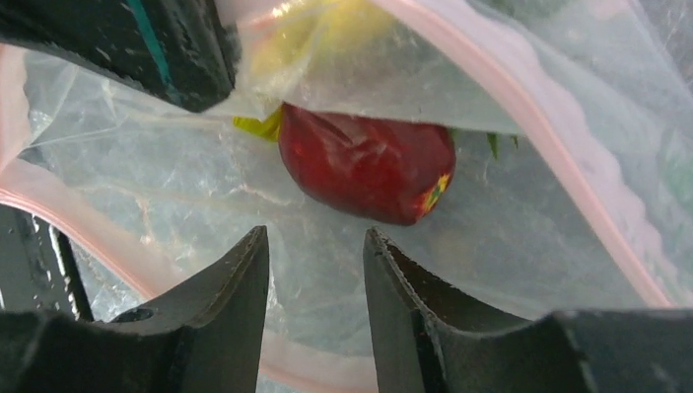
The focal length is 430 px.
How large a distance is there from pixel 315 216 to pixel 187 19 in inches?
7.67

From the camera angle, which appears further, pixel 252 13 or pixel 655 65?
pixel 655 65

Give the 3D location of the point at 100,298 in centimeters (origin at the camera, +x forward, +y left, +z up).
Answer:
(23.7, 14.2, -5.9)

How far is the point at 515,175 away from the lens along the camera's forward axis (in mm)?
258

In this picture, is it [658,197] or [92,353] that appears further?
[658,197]

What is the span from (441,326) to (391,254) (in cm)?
4.8

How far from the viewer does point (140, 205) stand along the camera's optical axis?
0.256m

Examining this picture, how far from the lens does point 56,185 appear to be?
0.841 ft

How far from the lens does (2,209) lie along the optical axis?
0.255m

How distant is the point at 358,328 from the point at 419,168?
97 mm

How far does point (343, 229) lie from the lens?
0.248 meters

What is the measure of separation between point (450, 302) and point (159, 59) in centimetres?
6.8

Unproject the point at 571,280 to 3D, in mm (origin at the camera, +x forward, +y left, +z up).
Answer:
(236, -120, -45)

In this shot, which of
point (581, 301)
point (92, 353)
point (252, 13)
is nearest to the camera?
point (92, 353)

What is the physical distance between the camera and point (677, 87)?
10.83 inches

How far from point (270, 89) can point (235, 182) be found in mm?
186

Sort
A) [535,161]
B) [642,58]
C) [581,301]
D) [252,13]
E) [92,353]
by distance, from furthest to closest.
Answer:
[642,58] > [535,161] > [581,301] > [252,13] > [92,353]

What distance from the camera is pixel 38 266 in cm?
24.3

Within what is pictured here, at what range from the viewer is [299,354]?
226 mm

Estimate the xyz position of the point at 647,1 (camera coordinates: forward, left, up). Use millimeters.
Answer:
(299, -205, 133)

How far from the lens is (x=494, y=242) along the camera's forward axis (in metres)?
0.244

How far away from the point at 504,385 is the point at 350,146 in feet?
0.472

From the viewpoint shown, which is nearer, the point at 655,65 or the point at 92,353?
the point at 92,353
